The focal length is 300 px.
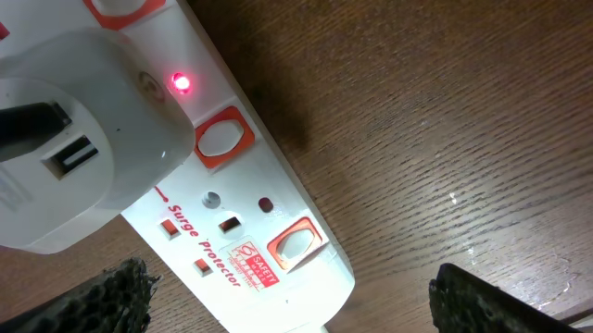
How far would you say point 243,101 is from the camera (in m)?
0.116

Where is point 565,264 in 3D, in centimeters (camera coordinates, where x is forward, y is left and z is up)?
(16.7, -15.3, -5.5)

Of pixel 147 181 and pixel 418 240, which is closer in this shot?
pixel 147 181

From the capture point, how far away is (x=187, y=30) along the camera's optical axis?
10.2 cm

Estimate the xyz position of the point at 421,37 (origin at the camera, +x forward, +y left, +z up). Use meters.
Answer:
(0.124, -0.053, 0.053)

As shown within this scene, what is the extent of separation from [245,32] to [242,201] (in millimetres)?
68

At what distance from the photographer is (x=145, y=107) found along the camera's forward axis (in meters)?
0.078

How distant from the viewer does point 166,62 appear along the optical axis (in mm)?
101

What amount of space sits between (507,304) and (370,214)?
87 mm

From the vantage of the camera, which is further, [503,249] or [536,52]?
[503,249]

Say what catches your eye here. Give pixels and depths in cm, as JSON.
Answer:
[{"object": "socket", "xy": [240, 222], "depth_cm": 12.1}, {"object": "small red light", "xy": [181, 83], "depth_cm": 10.3}, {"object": "white adapter", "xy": [75, 158], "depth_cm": 7.6}]

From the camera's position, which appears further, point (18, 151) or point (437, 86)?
point (437, 86)

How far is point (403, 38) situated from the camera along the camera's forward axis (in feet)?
0.405

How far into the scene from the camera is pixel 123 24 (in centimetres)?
9.6

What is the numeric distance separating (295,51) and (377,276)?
0.125 meters

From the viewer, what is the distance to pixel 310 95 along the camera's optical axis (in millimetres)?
130

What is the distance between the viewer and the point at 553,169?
147 millimetres

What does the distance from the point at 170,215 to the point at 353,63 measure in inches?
3.85
